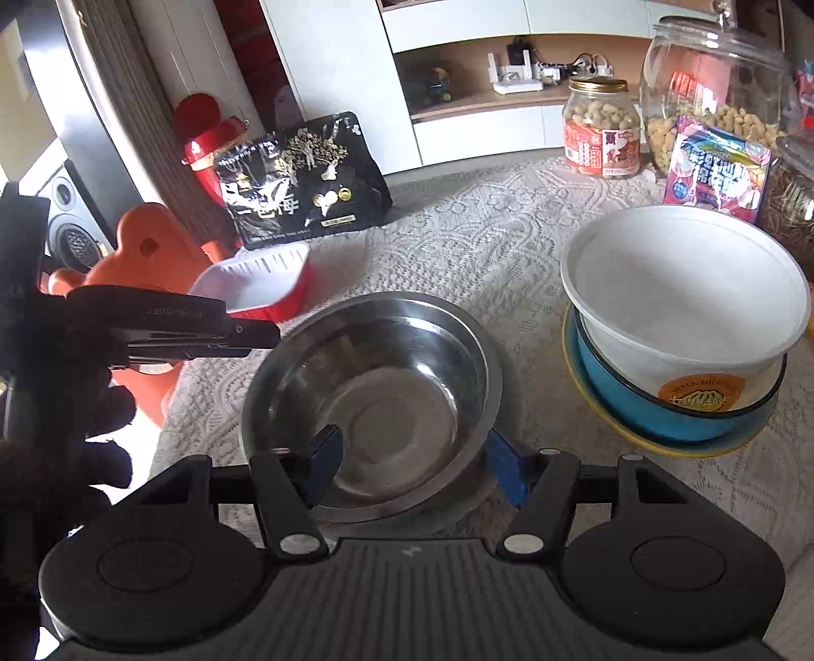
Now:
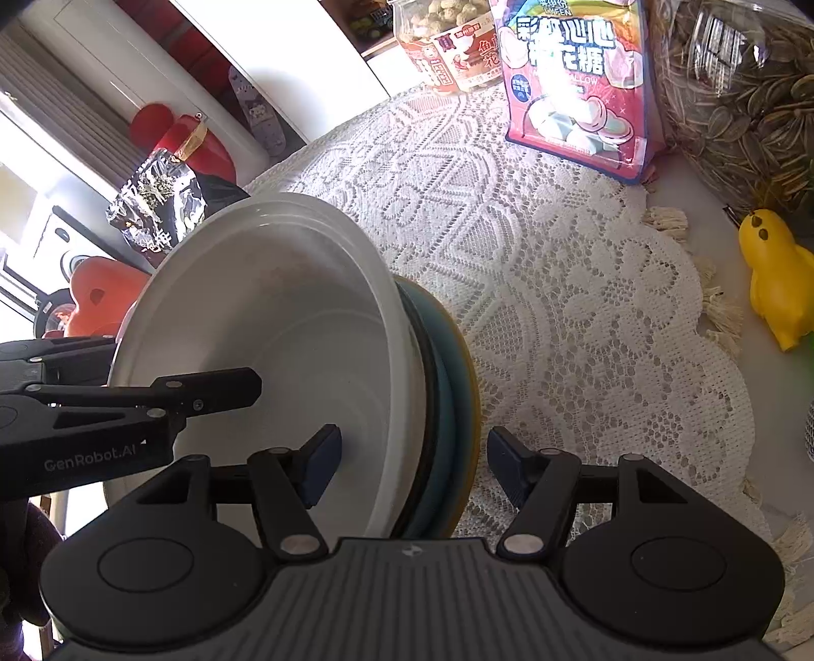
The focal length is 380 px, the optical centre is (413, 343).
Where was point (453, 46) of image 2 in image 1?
[613, 142]
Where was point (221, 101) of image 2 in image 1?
[261, 117]
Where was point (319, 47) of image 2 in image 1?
[376, 96]
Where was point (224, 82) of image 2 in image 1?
[270, 99]
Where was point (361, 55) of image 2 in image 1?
[411, 117]
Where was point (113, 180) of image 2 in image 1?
[143, 155]
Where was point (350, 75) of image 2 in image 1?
[394, 132]
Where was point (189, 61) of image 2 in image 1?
[247, 67]
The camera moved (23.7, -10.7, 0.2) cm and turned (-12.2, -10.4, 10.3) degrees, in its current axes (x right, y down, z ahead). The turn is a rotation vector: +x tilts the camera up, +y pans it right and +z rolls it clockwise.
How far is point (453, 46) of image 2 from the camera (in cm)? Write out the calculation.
In image 1: (613, 142)
Lens distortion: too large to triangulate
Estimated depth ≈ 28.7 cm
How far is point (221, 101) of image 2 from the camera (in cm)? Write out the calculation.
In image 1: (261, 117)
Lens distortion: too large to triangulate
Estimated depth ≈ 139.4 cm
